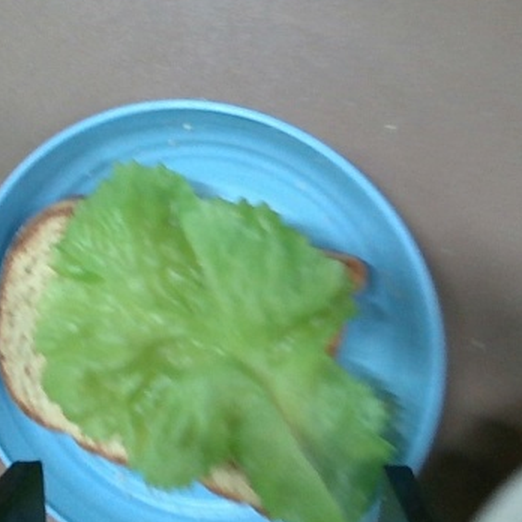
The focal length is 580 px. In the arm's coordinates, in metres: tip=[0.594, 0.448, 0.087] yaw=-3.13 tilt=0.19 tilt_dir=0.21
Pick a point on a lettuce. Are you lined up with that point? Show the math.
Lettuce: at (189, 311)
Spot straight below the gripper: (250, 411)
Offset right in the picture ≈ -0.022 m
Offset up in the picture ≈ 0.036 m
Picture right, in the arm's axes = (cos(yaw), sin(yaw)) = (cos(-3.13), sin(-3.13)) = (-1.000, -0.012)
Picture up, in the arm's axes = (-sin(yaw), cos(yaw)) = (0.012, -1.000)
Move = offset right * picture right + offset up * picture up = -0.022 * (-1.000, -0.012) + 0.036 * (0.012, -1.000) = (0.022, -0.036) m
Goal = tip + move = (0.594, 0.448) + (0.022, -0.036) = (0.616, 0.412) m
Length of the move = sqrt(0.022^2 + (-0.036)^2) = 0.042 m
Lined up (within 0.02 m)? 0.042 >= 0.02, so no
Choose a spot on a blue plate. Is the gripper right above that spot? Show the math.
Blue plate: at (233, 152)
Spot straight below the gripper: (250, 411)
Offset right in the picture ≈ -0.009 m
Offset up in the picture ≈ 0.094 m
Picture right, in the arm's axes = (cos(yaw), sin(yaw)) = (cos(-3.13), sin(-3.13)) = (-1.000, -0.012)
Picture up, in the arm's axes = (-sin(yaw), cos(yaw)) = (0.012, -1.000)
Move = offset right * picture right + offset up * picture up = -0.009 * (-1.000, -0.012) + 0.094 * (0.012, -1.000) = (0.010, -0.094) m
Goal = tip + move = (0.594, 0.448) + (0.010, -0.094) = (0.604, 0.354) m
Length of the move = sqrt(0.010^2 + (-0.094)^2) = 0.095 m
Lined up (within 0.02 m)? 0.095 >= 0.02, so no
